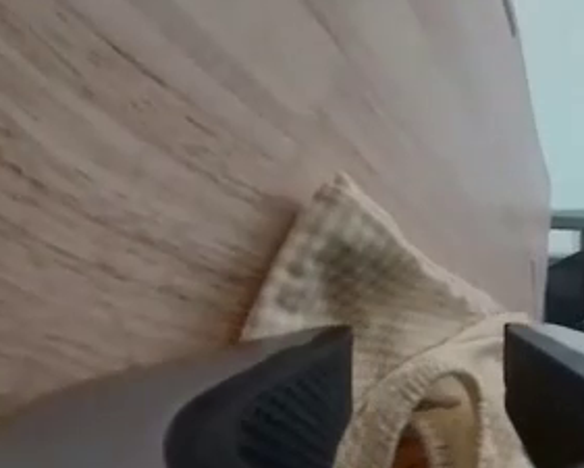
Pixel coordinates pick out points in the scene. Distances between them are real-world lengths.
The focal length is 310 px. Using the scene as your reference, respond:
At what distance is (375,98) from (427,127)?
0.062 m

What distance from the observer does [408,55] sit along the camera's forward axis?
16.1 centimetres

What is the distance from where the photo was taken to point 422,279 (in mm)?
124

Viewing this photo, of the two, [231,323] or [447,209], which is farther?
[447,209]

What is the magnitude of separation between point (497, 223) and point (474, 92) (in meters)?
0.183

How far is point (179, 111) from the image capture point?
0.295 feet

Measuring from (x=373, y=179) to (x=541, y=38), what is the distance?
0.910 m

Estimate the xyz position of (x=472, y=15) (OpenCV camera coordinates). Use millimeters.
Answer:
(165, -222, 228)

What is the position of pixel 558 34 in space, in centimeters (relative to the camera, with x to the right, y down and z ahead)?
(68.6, -55.1, 52.5)

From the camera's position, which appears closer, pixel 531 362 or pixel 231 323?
pixel 531 362

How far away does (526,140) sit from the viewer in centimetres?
47.8

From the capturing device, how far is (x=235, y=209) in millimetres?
107

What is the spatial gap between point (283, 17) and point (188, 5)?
0.123ft

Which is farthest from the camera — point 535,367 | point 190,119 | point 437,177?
point 437,177

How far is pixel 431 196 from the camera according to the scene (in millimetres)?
200

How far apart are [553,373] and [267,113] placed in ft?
0.384

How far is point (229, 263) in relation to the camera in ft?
0.353

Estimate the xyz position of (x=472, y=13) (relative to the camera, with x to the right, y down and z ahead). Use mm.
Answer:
(165, -224, 228)

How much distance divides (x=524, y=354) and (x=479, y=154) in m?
0.257

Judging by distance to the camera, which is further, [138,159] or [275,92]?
[275,92]

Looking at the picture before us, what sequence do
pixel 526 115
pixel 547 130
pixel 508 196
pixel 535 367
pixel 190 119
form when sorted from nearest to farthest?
pixel 535 367 < pixel 190 119 < pixel 508 196 < pixel 526 115 < pixel 547 130

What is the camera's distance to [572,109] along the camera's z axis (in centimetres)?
71.5

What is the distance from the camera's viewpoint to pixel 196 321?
10.2cm
